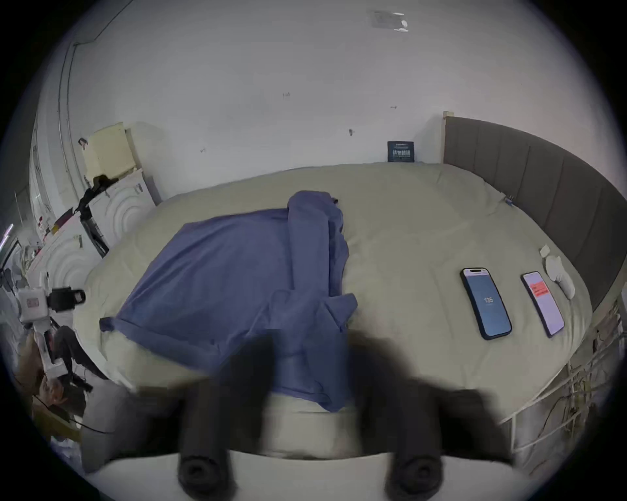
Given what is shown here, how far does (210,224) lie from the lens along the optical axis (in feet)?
1.78

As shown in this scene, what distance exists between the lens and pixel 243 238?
454mm

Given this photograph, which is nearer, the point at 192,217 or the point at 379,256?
the point at 379,256

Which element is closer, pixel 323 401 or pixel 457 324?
pixel 323 401

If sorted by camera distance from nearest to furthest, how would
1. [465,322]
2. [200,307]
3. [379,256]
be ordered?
1. [465,322]
2. [200,307]
3. [379,256]

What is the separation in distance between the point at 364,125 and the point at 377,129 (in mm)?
79

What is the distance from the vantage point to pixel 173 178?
114.6 centimetres

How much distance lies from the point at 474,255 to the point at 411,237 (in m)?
0.16

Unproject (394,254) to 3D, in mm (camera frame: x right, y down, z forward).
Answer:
(166, 7, 358)

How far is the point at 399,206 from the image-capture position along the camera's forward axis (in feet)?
1.65

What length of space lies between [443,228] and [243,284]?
47.3 centimetres

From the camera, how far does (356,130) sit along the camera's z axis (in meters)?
0.93

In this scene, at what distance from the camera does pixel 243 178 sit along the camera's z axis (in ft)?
3.81

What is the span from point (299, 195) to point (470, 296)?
0.46 meters

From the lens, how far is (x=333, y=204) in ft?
1.59

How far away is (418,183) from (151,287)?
3.102 feet

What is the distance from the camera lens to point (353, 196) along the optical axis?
0.60 m

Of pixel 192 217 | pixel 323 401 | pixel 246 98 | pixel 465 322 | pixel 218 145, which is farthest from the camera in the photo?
pixel 218 145

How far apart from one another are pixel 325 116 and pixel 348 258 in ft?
3.12

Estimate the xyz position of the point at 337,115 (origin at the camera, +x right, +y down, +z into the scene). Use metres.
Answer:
(0.140, -0.780, 0.884)

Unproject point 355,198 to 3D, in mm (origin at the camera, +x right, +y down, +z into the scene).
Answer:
(137, -172, 580)

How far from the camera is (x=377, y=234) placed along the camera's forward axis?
0.41 m
